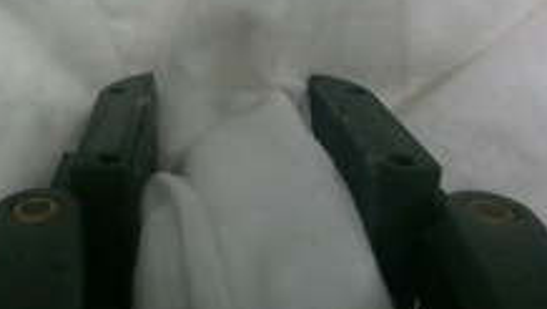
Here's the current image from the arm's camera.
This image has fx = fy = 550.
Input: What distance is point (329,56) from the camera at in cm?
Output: 11.3 cm, roughly.
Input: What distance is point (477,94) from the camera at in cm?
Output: 11.0 cm, roughly.
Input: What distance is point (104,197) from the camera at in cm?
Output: 7.3 cm, roughly.
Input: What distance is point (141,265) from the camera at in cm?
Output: 7.9 cm, roughly.
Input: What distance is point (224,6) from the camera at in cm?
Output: 11.2 cm, roughly.
